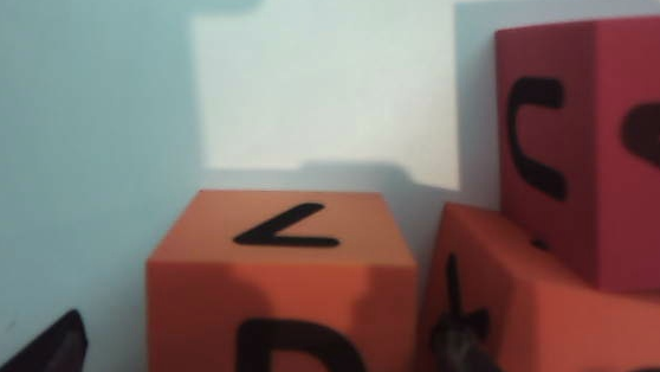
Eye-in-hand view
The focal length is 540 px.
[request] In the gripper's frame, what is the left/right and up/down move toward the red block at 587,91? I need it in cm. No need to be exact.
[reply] 6 right / 4 up
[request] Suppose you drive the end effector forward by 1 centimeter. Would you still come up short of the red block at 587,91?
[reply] yes
